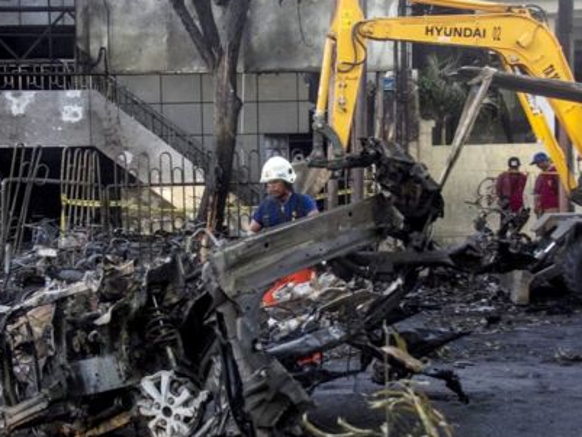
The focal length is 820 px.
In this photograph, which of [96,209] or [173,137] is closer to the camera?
[96,209]

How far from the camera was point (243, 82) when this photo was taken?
2115 centimetres

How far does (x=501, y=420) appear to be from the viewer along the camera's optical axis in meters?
6.09

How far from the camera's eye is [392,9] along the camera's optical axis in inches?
677

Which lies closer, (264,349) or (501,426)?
(264,349)

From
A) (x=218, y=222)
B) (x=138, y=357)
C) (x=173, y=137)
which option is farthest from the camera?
(x=173, y=137)

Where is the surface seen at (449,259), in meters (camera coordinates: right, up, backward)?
(1.01, -0.26, -5.32)

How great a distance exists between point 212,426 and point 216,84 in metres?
10.3

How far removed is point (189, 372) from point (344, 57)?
6707 millimetres

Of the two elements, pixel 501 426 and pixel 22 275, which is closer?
pixel 501 426

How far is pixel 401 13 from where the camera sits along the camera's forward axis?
1723 cm

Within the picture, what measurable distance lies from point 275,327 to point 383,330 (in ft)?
2.35

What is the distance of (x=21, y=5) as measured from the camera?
20.0 meters

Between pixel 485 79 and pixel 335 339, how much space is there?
7.75ft

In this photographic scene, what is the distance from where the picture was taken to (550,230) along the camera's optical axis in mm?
11580

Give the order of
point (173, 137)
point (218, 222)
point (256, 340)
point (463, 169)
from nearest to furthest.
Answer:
1. point (256, 340)
2. point (218, 222)
3. point (463, 169)
4. point (173, 137)

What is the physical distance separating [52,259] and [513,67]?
6893 mm

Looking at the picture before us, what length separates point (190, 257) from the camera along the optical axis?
601 centimetres

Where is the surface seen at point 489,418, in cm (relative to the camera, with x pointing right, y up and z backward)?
(146, -148, -612)

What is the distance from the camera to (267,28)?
1702 centimetres

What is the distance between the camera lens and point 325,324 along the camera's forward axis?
5329 millimetres

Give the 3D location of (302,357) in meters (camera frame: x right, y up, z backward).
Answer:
(0.07, -0.82, -4.84)

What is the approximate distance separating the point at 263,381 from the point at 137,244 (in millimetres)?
8119
